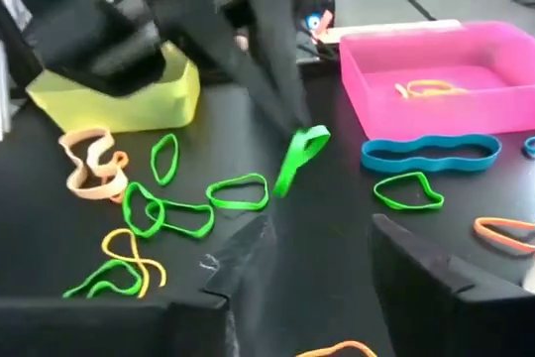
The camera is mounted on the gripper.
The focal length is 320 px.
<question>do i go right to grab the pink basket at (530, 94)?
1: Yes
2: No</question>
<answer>1</answer>
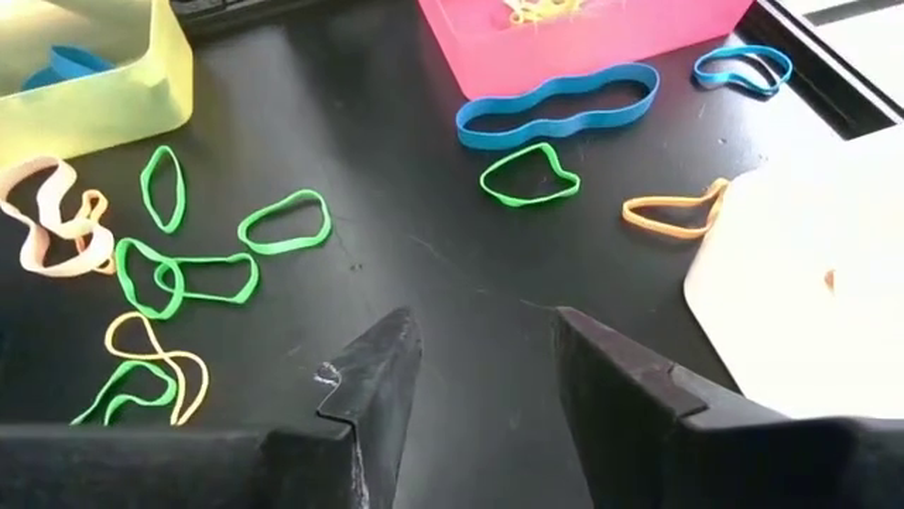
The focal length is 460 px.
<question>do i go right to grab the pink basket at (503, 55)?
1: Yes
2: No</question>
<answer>1</answer>
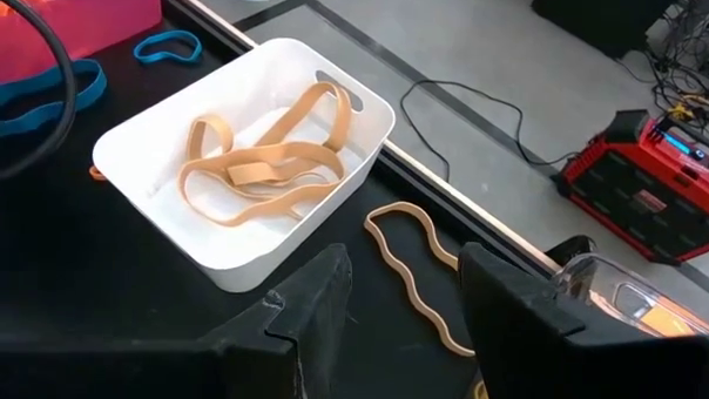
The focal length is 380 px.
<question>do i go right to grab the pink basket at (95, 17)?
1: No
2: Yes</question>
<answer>1</answer>
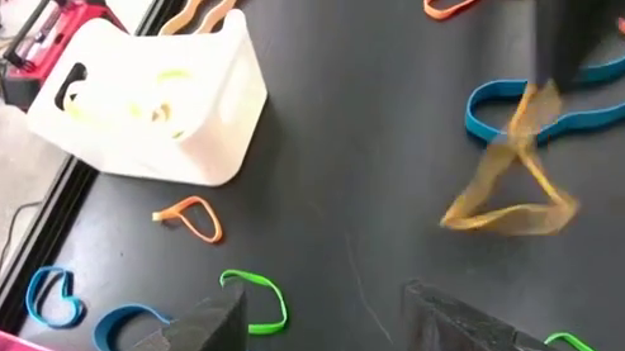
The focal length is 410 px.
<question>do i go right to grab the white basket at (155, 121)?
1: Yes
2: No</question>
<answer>2</answer>
